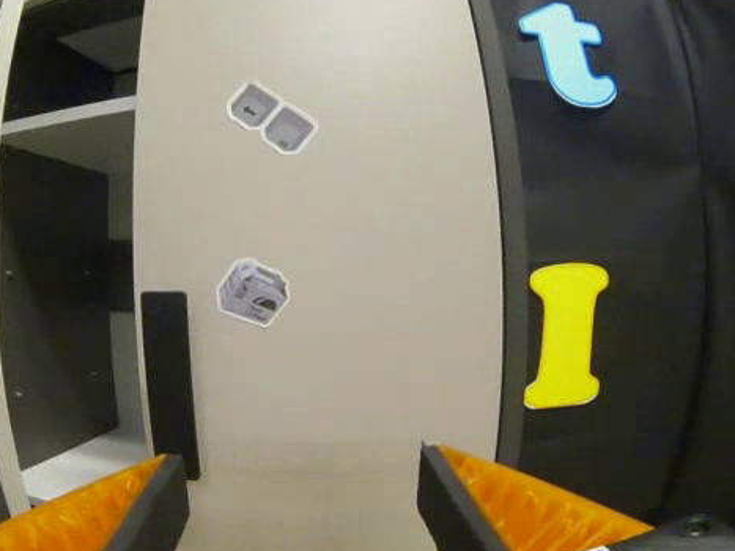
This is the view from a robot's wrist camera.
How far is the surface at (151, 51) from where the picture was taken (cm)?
34.2 centimetres.
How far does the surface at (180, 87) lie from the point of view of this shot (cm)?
Its depth is about 34.2 centimetres.
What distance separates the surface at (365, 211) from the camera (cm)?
Roughly 33.5 centimetres.
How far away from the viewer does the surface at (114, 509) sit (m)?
It's about 0.105 metres away.
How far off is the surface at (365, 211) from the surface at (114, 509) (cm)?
Roughly 26.6 centimetres.
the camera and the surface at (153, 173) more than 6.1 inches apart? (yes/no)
yes
